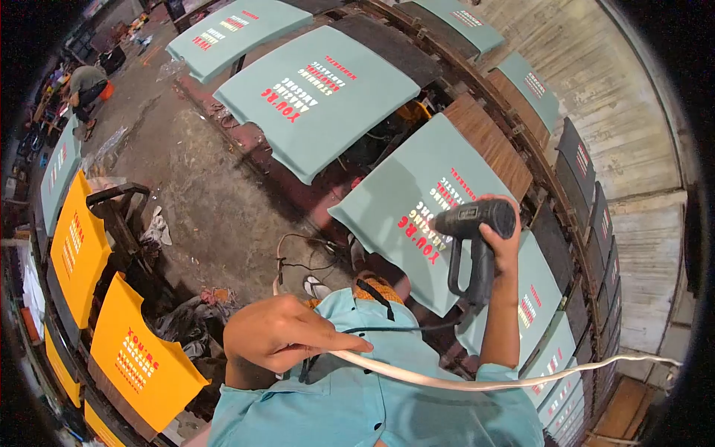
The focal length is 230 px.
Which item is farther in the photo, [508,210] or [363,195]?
[363,195]

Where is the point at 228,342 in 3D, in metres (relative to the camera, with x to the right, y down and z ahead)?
(-0.134, 0.110, 0.203)

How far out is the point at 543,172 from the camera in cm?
63.4

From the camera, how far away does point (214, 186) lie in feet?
4.271

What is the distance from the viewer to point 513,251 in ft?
1.047

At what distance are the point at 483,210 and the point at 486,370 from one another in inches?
10.88

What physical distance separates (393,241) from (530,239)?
1.687ft

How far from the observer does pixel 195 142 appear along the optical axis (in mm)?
1286

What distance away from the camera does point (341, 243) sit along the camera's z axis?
1.392m

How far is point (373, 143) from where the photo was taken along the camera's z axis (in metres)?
0.960

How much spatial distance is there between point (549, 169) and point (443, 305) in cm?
73.8

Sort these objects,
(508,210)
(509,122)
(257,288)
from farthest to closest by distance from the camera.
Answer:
(257,288) > (509,122) > (508,210)

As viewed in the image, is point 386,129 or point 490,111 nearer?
point 490,111

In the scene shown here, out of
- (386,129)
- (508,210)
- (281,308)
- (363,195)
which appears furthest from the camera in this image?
(386,129)

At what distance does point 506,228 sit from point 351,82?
52.7 cm

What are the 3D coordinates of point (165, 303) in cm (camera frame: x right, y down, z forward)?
(-101.9, 34.6, 90.6)

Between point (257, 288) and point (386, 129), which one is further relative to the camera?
point (257, 288)

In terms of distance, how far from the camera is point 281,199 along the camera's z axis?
1.383 metres

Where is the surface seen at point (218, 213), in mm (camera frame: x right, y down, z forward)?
(-880, -175, 1314)

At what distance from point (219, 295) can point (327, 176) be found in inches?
41.19

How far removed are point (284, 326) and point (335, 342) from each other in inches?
1.70

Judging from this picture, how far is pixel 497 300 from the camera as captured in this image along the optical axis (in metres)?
0.341

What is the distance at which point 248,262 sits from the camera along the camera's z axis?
53.04 inches
